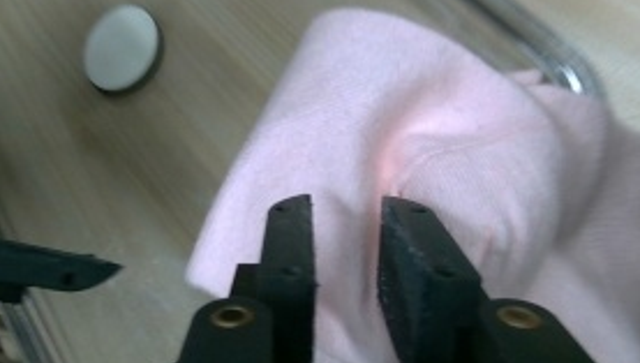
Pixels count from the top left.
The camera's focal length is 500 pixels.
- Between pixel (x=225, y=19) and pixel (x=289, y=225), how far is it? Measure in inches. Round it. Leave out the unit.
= 5
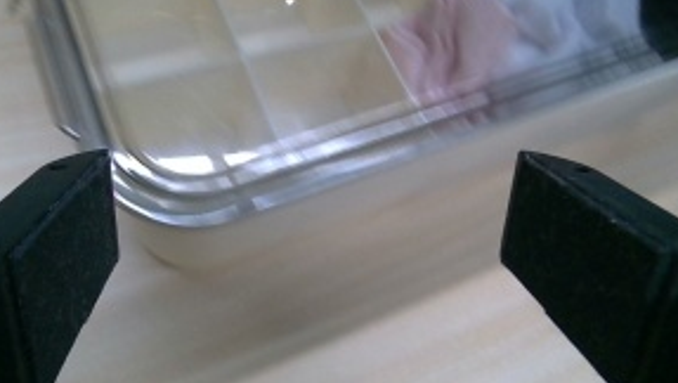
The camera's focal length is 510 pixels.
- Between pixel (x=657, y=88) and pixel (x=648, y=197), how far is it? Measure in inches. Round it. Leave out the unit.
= 3
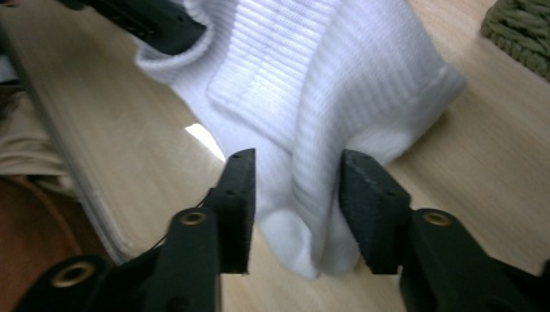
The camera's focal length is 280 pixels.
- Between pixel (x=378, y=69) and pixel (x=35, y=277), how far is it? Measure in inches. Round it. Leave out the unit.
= 9
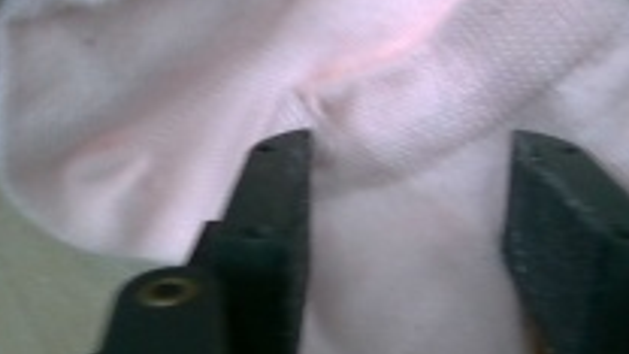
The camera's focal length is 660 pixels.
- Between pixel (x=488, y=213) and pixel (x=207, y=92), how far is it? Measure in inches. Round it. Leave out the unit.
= 2
